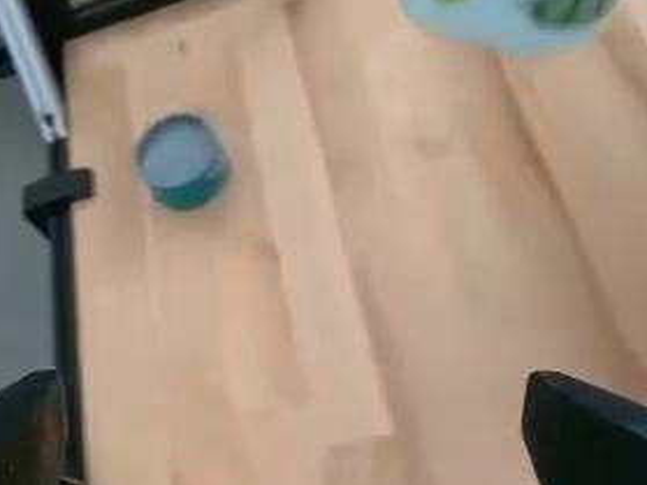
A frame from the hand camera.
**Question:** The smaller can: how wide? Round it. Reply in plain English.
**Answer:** It's about 0.06 m across.

